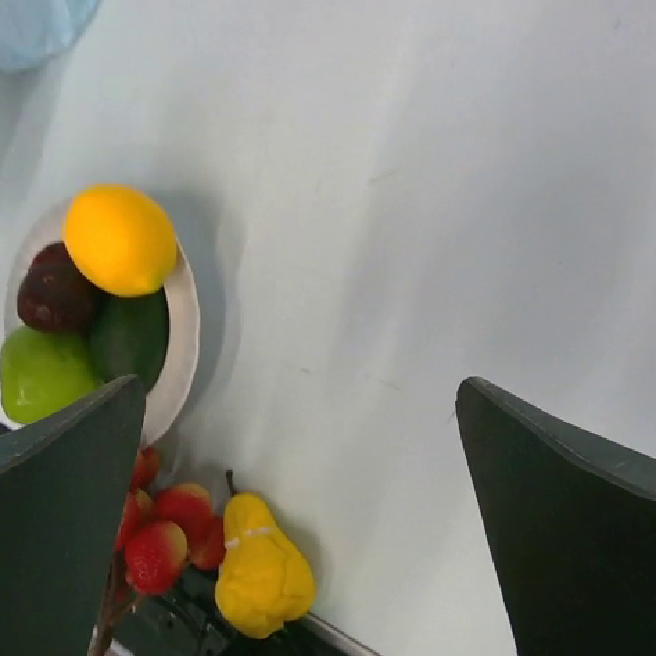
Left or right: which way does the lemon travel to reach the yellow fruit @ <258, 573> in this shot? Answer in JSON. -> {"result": "right"}
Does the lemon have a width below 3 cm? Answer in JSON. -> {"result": false}
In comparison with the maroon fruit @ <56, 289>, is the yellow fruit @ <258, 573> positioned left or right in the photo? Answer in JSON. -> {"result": "right"}
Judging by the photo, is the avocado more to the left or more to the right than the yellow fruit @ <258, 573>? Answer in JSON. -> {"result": "left"}
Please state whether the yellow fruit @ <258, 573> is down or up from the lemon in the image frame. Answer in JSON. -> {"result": "down"}
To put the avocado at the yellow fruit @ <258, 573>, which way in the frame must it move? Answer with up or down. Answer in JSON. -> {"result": "down"}
